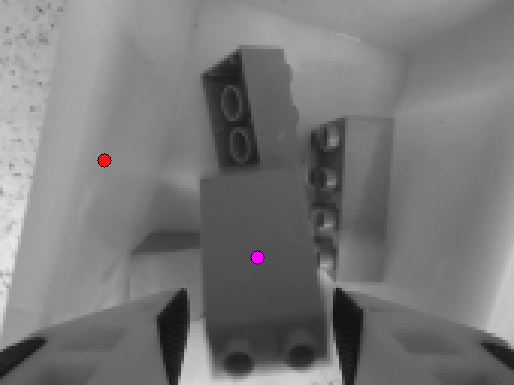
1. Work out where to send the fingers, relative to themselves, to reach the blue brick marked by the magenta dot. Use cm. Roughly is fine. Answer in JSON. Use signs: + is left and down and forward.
{"left_cm": 0, "down_cm": -2, "forward_cm": 0}
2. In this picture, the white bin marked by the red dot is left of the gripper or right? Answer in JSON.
{"value": "left"}
